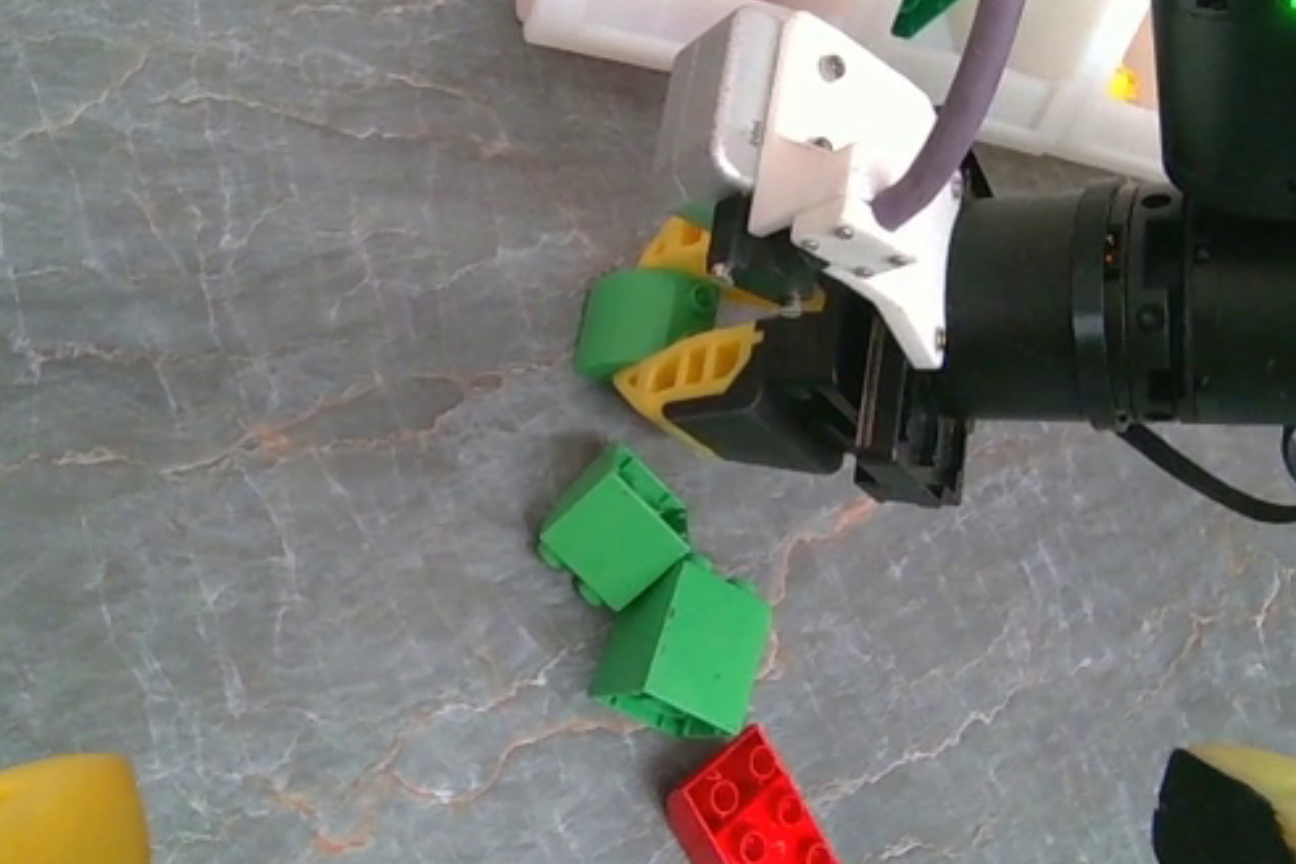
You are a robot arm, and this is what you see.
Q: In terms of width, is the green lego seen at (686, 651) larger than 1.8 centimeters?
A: Yes.
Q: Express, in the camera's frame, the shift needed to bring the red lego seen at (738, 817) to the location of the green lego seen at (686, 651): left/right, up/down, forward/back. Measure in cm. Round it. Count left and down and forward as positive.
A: (1, -5, -1)
